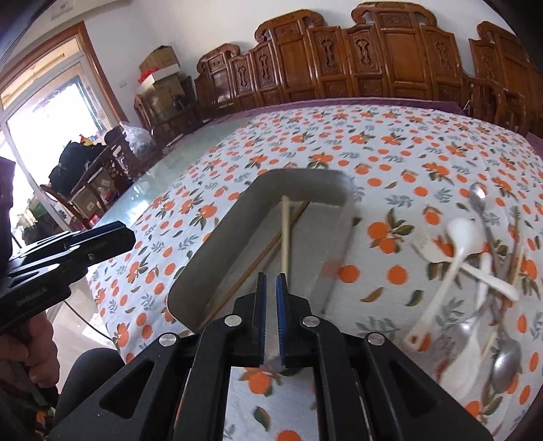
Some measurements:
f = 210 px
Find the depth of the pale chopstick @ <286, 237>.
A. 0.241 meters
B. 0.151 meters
A

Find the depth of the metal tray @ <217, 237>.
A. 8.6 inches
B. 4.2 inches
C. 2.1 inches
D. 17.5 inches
A

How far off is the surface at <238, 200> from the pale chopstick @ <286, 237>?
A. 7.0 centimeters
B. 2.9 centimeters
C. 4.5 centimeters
A

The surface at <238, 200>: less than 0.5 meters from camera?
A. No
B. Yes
B

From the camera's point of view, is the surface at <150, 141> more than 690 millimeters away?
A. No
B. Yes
B

